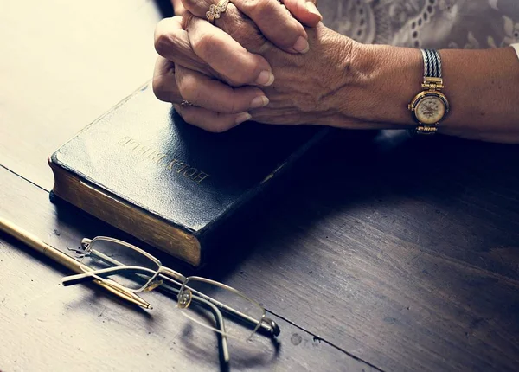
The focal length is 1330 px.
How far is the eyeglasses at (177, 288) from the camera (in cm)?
80.9
